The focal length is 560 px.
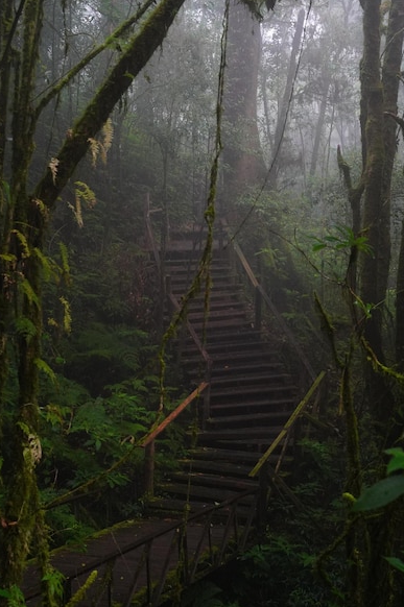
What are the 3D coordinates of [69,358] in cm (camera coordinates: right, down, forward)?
(-236, 98, 999)

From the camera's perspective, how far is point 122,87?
315 centimetres

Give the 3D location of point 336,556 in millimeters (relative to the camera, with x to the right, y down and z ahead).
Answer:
(1676, 3151, 6955)

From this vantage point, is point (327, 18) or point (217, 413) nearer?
point (217, 413)

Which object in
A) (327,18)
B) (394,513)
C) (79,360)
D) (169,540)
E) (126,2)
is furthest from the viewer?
(327,18)

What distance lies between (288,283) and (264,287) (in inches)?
26.3

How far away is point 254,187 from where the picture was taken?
55.8ft

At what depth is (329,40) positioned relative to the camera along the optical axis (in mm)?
23824

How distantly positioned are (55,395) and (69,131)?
234 inches

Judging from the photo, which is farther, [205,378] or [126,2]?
[126,2]

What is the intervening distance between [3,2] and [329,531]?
696cm

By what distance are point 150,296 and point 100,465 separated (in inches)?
213

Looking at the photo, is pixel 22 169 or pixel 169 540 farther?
pixel 169 540

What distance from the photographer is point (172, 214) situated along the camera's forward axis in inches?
637

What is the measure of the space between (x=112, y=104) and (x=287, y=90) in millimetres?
18993

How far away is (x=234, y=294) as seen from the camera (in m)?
13.7

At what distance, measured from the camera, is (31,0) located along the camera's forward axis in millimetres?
2835

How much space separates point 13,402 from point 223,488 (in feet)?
11.5

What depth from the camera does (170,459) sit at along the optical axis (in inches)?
347

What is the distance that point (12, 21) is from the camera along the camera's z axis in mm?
2830

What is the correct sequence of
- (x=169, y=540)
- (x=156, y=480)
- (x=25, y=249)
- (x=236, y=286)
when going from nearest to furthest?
1. (x=25, y=249)
2. (x=169, y=540)
3. (x=156, y=480)
4. (x=236, y=286)

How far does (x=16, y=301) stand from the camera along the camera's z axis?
8.34ft

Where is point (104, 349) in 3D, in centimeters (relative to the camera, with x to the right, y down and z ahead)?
(-178, 85, 1027)
